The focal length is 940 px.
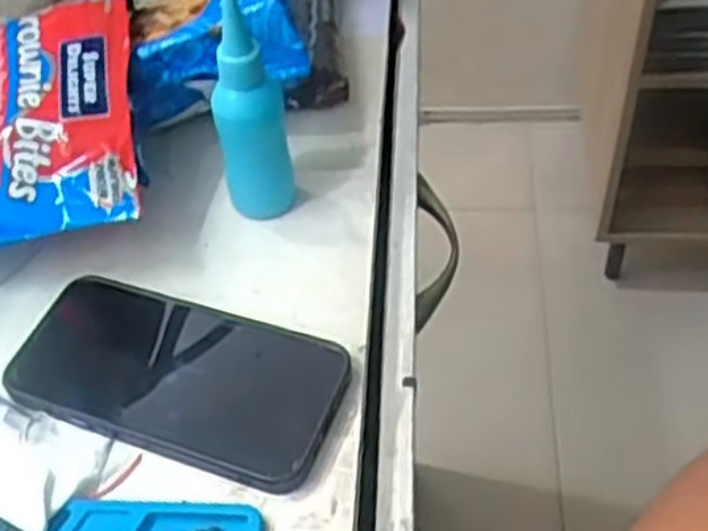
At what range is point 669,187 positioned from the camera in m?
1.36

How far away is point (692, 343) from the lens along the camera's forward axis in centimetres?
141.5

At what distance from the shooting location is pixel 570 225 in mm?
1514

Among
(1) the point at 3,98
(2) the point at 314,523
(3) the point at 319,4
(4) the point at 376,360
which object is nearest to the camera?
(2) the point at 314,523

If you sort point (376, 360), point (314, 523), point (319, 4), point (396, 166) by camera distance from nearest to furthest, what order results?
point (314, 523), point (376, 360), point (396, 166), point (319, 4)

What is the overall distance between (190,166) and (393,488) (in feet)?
0.79

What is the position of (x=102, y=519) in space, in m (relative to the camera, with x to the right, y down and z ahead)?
(-0.102, 0.103, 0.373)

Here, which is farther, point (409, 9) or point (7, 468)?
point (409, 9)

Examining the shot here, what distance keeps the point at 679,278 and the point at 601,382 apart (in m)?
0.19

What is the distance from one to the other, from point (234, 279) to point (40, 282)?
0.340 ft

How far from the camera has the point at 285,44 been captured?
1.605 feet

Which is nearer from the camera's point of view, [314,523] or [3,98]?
[314,523]

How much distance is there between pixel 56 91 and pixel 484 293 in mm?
923

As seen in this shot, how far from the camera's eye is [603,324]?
1.39 m

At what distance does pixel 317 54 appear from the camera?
1.834 ft

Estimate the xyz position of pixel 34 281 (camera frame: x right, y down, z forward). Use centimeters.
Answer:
(-16.6, 0.8, 47.4)

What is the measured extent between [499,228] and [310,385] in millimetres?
1221

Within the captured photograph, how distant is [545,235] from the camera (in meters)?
1.48

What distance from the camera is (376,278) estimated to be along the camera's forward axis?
476 millimetres

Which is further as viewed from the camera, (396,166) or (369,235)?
(396,166)

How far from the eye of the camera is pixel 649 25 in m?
1.12

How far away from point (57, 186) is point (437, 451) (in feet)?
2.82

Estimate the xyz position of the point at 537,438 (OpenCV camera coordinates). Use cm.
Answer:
(23.4, 22.2, 124.4)
